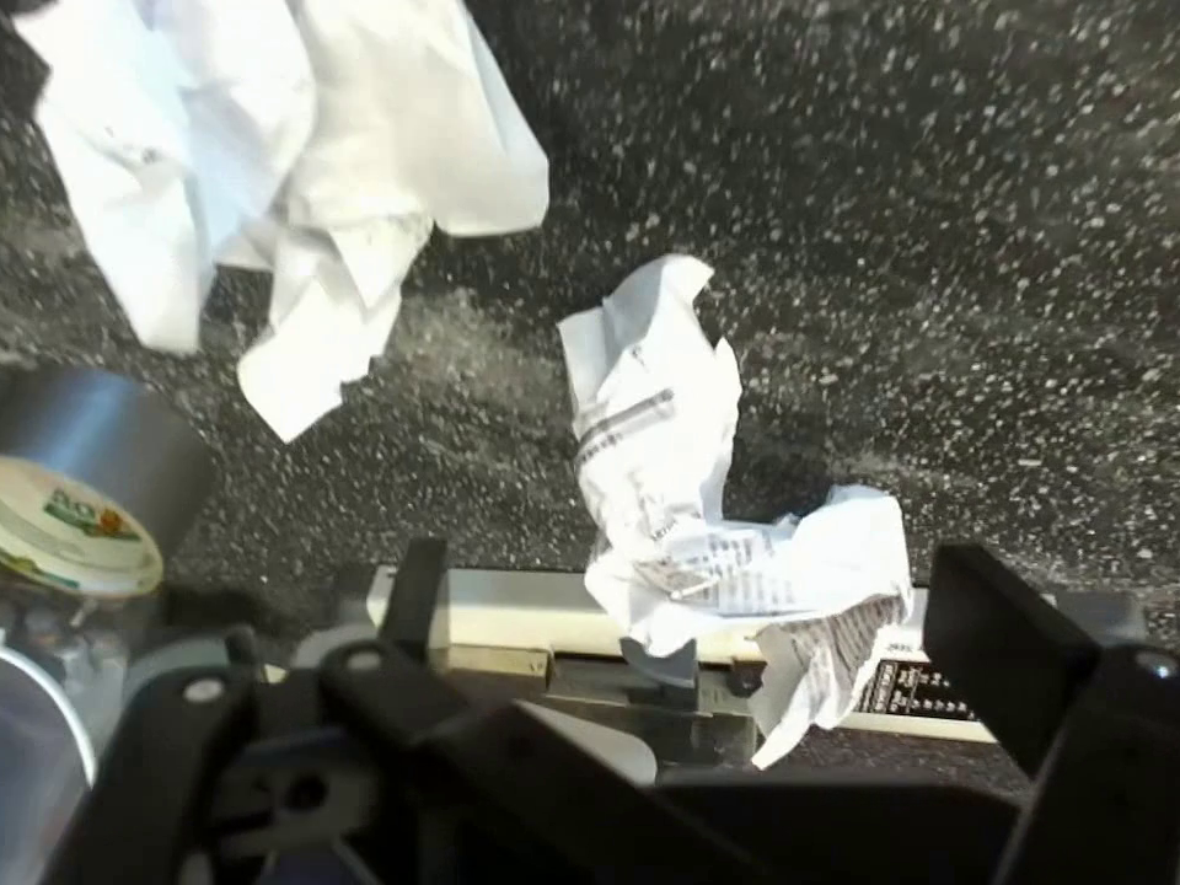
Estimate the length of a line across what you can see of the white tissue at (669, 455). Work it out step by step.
True size ≈ 14.0 cm
Endpoints: (563, 321), (857, 691)
Size in pixels = sqrt((857 - 563)^2 + (691 - 321)^2) = 473 px
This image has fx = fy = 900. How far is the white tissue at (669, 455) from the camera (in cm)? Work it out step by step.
Depth = focal length * true size / size in pixels = 900 * 14.0 / 473 = 26.6 cm
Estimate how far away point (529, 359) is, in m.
0.29
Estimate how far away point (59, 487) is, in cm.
31.3
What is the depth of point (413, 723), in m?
0.10
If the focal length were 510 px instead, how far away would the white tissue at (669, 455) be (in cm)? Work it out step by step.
Depth = focal length * true size / size in pixels = 510 * 14.0 / 473 = 15.1 cm
